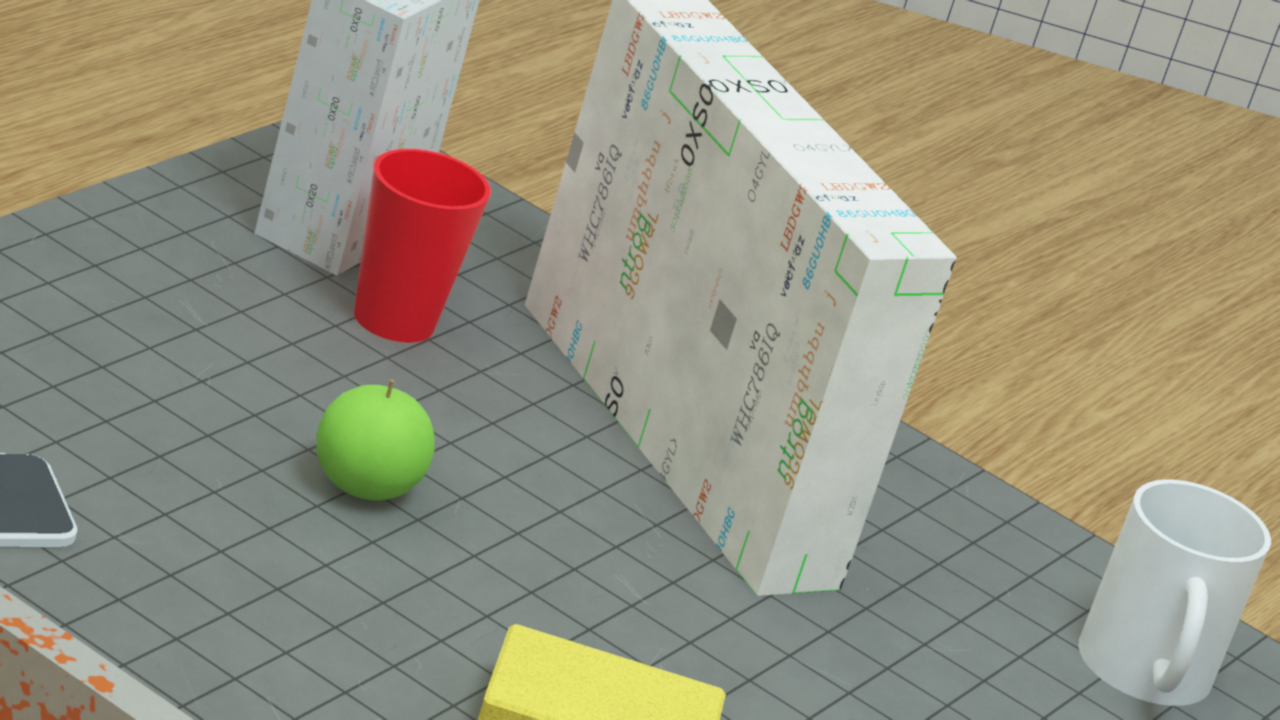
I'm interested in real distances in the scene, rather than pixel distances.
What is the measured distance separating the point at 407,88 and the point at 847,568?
38.4 cm

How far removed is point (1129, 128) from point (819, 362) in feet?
8.181

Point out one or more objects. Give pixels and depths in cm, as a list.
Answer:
- box (736, 290): 205.2 cm

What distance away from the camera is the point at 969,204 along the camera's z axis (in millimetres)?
4129

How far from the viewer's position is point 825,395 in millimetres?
1983

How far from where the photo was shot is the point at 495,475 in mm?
2080

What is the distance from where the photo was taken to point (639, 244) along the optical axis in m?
2.137

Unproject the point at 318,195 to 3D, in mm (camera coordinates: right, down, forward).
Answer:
(-186, -95, 2210)

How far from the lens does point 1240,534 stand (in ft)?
6.798

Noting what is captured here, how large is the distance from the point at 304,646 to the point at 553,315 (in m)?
0.388

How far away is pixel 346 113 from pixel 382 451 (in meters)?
0.271

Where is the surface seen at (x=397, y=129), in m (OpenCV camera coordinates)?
(-0.140, -0.133, 2.205)

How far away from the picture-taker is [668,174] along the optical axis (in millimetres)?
2109

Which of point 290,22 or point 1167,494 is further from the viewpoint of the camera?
point 290,22

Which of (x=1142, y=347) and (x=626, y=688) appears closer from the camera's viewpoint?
(x=626, y=688)

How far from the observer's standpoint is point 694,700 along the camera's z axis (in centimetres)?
188.5

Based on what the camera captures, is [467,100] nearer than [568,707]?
No

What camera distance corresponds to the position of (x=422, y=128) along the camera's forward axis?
88.07 inches
